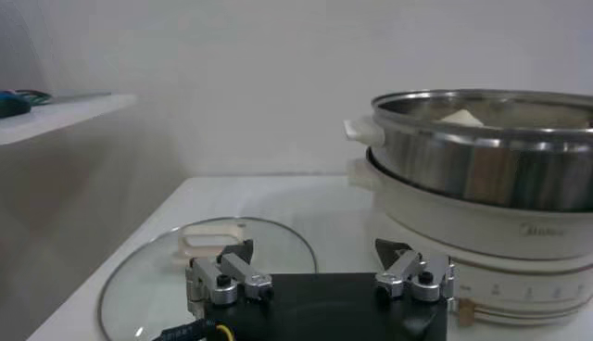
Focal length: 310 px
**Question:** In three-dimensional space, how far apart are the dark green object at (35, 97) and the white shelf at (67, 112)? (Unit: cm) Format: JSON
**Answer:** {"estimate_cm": 19.1}

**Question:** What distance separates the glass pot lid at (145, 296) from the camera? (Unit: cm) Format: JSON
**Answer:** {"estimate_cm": 38.4}

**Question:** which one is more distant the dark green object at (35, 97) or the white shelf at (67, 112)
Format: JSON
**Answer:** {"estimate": "dark green object"}

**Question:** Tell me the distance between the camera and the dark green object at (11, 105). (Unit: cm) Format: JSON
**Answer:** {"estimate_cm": 41.5}

